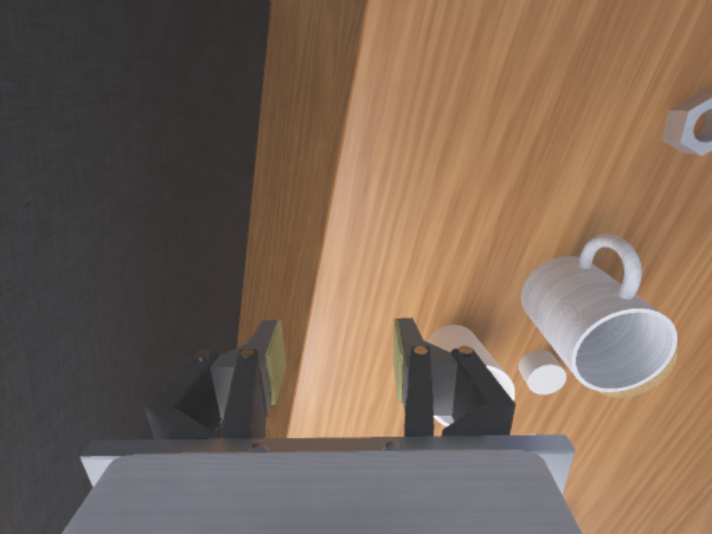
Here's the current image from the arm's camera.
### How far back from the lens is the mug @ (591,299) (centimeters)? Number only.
28.5

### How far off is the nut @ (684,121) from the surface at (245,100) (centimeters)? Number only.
91.2

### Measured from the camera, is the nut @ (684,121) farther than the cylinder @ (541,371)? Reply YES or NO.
NO

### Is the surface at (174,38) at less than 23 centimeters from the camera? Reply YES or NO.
NO

